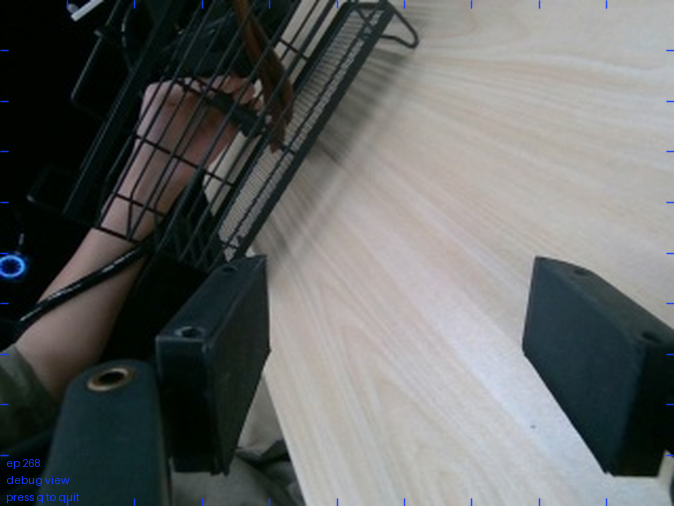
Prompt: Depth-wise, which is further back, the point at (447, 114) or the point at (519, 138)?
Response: the point at (447, 114)

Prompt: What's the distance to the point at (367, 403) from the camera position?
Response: about 0.207 metres

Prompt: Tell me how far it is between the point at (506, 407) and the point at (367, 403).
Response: about 0.071 metres

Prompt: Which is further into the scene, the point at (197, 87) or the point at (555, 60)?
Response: the point at (197, 87)

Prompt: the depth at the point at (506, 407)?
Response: about 0.153 metres

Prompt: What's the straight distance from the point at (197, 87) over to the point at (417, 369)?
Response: about 0.320 metres

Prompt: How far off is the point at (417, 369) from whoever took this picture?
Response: about 0.190 metres

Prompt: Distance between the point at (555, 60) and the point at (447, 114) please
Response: about 0.059 metres

